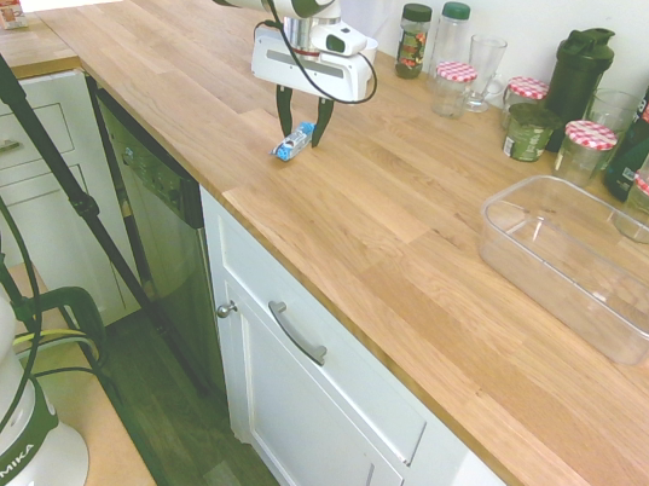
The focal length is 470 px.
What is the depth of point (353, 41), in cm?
71.0
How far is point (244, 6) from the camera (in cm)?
64.4
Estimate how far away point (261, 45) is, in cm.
77.2
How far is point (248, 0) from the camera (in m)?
0.624
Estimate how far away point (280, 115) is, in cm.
82.5
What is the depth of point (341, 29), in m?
0.725
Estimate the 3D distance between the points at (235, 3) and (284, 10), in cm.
8.0
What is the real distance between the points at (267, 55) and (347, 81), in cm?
14.9
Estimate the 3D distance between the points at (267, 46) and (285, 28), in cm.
6.2
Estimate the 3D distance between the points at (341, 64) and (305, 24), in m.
0.078
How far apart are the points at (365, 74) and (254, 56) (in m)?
0.192
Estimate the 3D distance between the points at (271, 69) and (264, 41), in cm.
4.5
